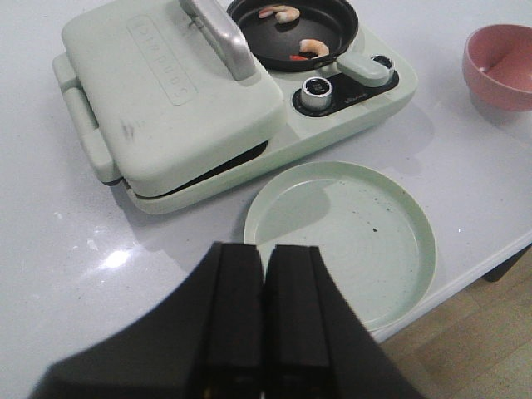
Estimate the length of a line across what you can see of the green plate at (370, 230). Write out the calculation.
Actual size ≈ 18.3 cm
Edge pixels: (267, 184), (429, 285)
Apparent size = sqrt((429 - 267)^2 + (285 - 184)^2) = 191 px
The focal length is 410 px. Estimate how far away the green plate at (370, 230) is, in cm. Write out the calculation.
Distance from the camera = focal length * actual size / apparent size = 410 * 18.3 / 191 = 39.3 cm
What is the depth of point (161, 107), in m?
0.379
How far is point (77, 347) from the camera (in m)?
0.354
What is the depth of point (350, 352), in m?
0.074
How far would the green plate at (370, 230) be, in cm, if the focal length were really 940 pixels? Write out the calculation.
Distance from the camera = focal length * actual size / apparent size = 940 * 18.3 / 191 = 90.1 cm
